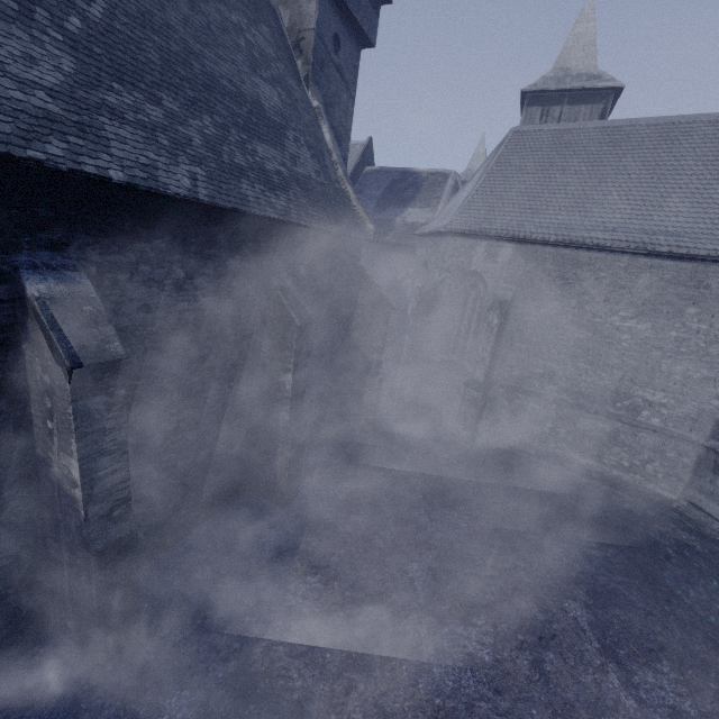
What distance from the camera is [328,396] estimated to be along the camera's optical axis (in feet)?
41.3

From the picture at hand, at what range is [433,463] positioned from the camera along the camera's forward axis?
1220 cm

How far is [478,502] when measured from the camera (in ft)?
34.4

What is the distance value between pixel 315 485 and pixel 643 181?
46.8ft

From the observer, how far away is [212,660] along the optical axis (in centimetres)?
571

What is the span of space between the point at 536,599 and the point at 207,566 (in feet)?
22.6

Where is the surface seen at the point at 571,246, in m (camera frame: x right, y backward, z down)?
(6.94, -11.79, -3.70)

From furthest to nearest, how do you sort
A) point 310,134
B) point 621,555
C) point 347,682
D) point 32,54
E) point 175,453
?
point 310,134
point 621,555
point 175,453
point 347,682
point 32,54

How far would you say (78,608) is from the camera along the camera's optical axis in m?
5.32

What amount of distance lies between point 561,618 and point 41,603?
30.3 ft

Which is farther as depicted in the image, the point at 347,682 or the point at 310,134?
the point at 310,134

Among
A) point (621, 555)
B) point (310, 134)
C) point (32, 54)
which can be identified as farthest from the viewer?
point (310, 134)

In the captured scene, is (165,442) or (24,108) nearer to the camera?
(24,108)

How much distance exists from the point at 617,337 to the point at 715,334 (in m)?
2.26

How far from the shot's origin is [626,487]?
39.1ft

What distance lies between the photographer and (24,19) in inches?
176

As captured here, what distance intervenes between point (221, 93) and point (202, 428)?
7.01m

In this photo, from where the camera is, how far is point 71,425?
4.35 meters

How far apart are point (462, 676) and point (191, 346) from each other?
7.42 metres

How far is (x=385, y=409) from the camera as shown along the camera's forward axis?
16.0 meters

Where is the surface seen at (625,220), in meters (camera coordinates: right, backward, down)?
(8.44, -11.42, -4.41)

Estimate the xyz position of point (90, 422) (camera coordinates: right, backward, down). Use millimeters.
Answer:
(-3359, -4488, 792)

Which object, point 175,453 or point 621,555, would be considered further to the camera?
point 621,555
